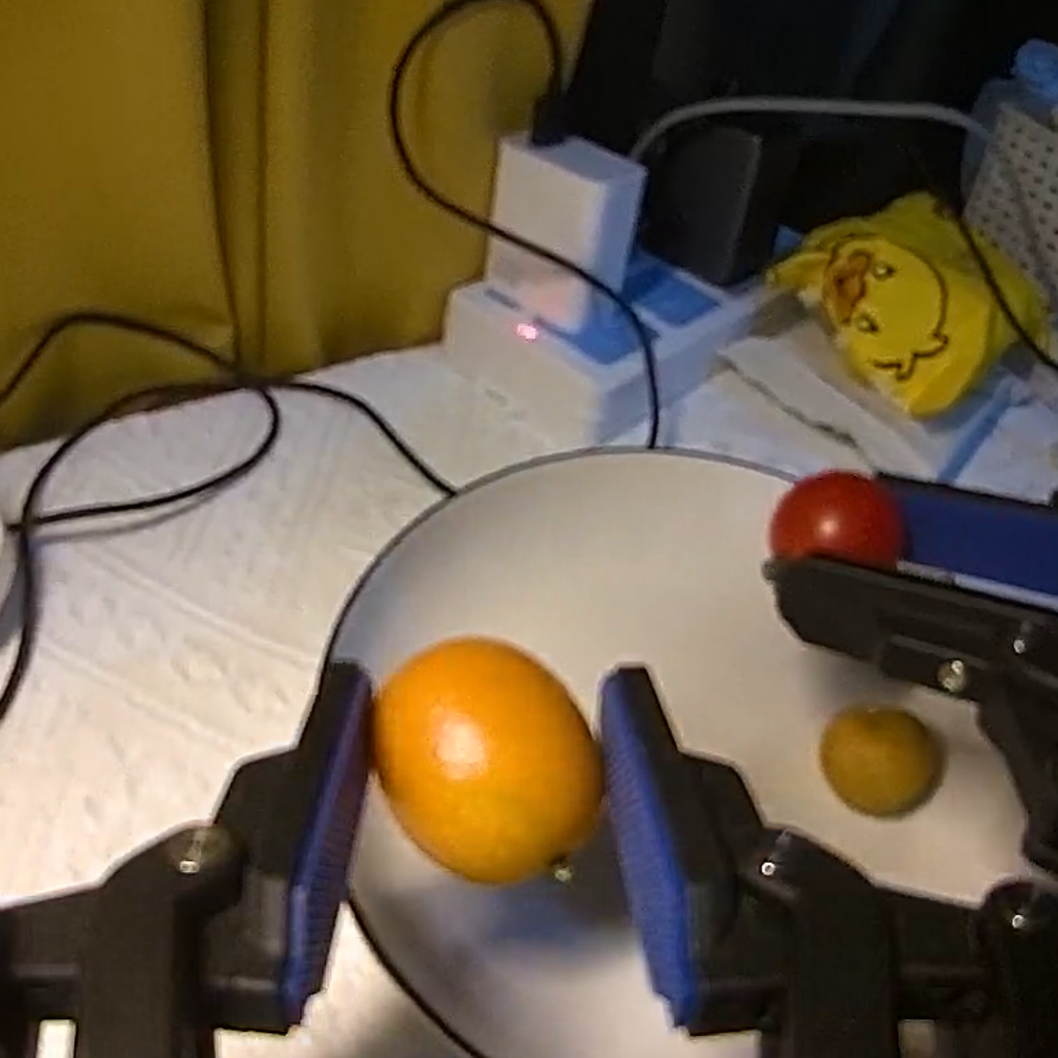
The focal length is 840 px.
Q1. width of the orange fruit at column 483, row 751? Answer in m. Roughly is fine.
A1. 0.03

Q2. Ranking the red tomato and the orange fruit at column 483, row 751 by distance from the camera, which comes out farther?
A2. red tomato

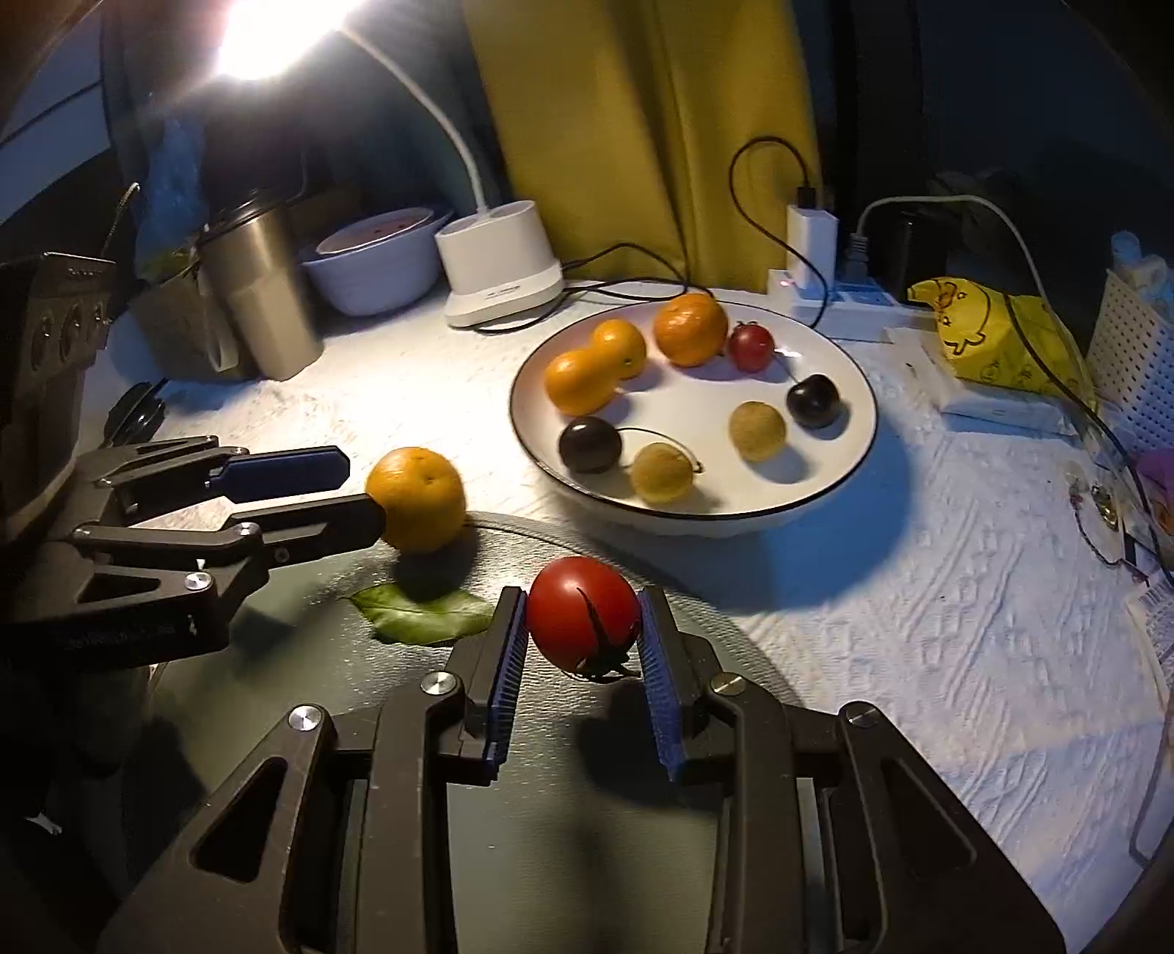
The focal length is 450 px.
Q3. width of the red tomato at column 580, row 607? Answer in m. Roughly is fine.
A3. 0.03

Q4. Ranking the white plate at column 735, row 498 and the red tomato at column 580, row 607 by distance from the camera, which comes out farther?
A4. white plate

